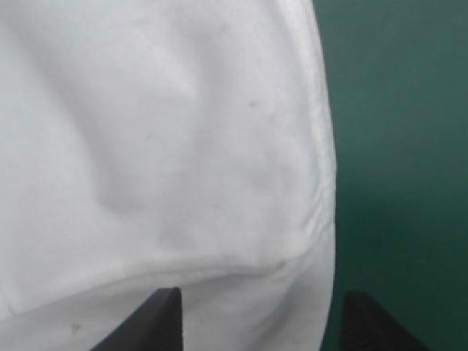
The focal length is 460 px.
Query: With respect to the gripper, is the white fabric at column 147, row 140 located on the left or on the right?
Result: left
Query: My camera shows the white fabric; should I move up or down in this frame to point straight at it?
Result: up
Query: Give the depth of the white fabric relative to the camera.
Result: 0.145 m
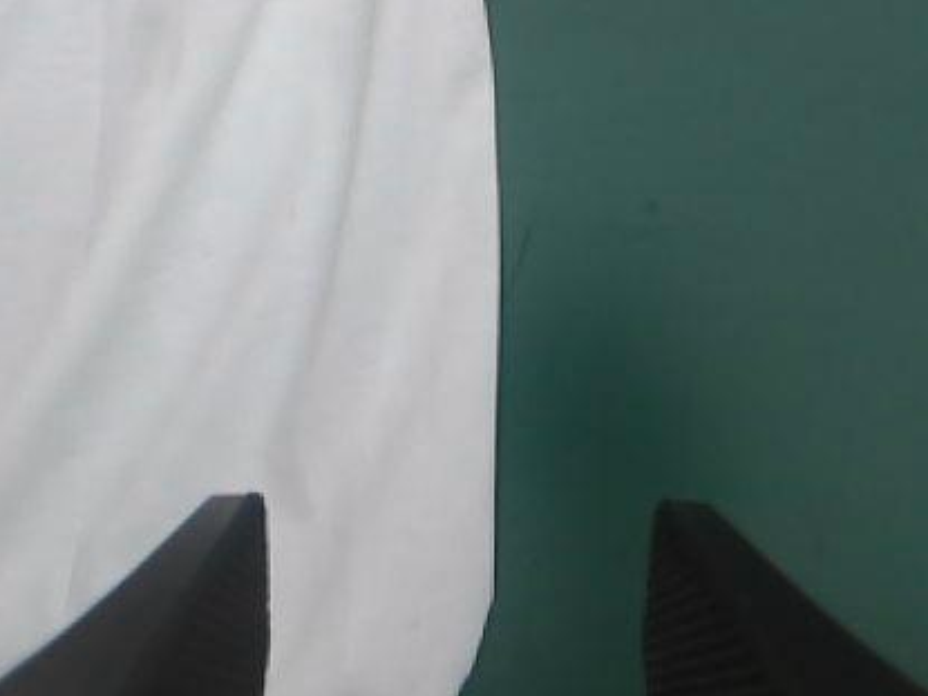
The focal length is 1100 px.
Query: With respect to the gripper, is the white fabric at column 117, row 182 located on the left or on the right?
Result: left
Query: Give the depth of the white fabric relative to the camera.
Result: 0.324 m
